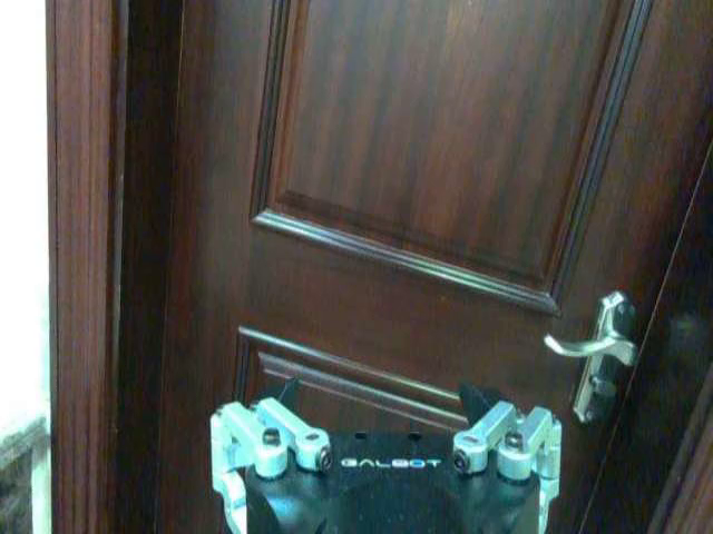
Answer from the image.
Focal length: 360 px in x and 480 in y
> What's the camera depth reading for the point at 136,94, in mm?
406 millimeters
> If you measured from the camera, would the point at 556,41 or the point at 573,424 be closer?
The point at 556,41
> Judging from the image, how far is the point at 71,70 from the point at 556,41, in mm?
545 millimeters
